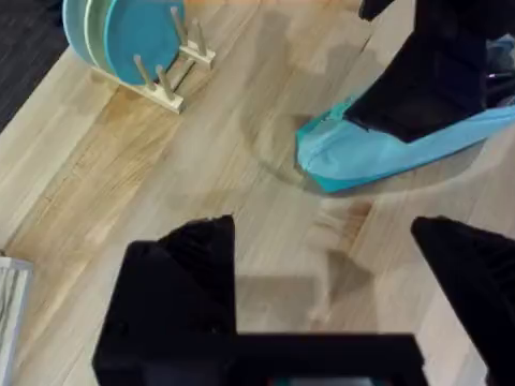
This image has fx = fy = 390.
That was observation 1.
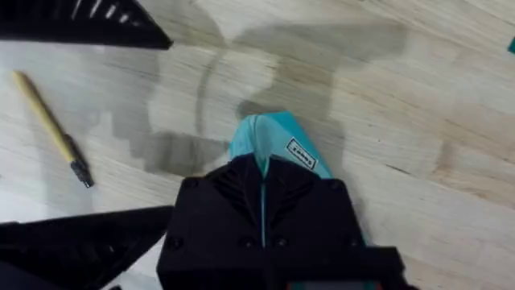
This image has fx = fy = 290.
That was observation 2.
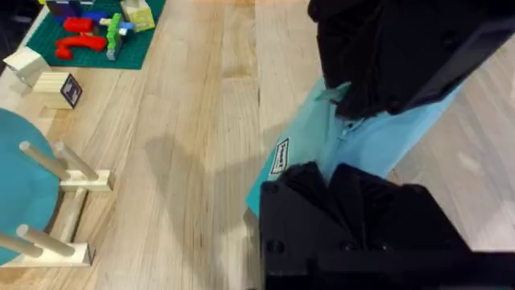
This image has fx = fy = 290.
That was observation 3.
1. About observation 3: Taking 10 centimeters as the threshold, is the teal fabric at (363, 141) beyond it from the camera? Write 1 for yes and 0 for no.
1
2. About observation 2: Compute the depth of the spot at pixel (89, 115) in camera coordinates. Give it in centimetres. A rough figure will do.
roughly 32 centimeters
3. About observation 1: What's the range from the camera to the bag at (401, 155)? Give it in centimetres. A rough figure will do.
roughly 37 centimeters
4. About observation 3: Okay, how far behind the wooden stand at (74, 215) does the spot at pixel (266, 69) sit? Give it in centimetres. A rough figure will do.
roughly 11 centimeters
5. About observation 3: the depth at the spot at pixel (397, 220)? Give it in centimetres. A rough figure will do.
roughly 13 centimeters
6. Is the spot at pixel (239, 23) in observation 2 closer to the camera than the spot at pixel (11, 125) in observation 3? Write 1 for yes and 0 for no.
0
